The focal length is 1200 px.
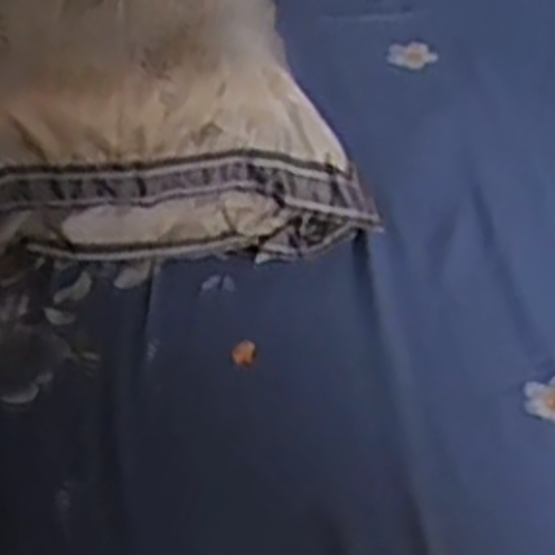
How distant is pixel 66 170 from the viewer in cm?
117.3

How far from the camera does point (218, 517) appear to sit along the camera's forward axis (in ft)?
3.24

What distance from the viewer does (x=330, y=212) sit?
125.6 cm

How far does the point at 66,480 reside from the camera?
1021 millimetres

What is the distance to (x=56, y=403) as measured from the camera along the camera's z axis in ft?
3.55

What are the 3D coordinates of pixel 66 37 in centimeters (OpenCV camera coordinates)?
(-21.5, -24.3, 123.6)

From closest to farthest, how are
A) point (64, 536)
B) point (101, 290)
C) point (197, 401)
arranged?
point (64, 536) → point (197, 401) → point (101, 290)

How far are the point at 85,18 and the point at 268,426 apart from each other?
0.47 meters

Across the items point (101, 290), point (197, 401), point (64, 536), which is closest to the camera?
point (64, 536)

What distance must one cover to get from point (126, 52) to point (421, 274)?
0.38 m

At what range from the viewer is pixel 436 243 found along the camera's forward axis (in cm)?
135.3

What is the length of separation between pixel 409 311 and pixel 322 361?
13.1cm

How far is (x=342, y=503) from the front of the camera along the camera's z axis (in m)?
1.01

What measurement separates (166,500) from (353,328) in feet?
0.97

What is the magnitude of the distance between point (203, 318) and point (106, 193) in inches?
6.19

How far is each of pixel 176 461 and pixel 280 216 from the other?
349 millimetres

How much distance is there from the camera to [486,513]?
1.02 metres

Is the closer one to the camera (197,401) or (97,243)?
(197,401)

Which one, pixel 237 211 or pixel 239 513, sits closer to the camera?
pixel 239 513

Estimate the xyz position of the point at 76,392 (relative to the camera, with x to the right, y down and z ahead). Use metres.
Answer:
(-0.186, 0.106, 1.095)

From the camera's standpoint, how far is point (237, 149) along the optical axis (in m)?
1.19

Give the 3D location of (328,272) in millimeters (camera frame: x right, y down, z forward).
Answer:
(52, -4, 1259)

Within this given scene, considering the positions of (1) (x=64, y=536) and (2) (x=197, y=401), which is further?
(2) (x=197, y=401)
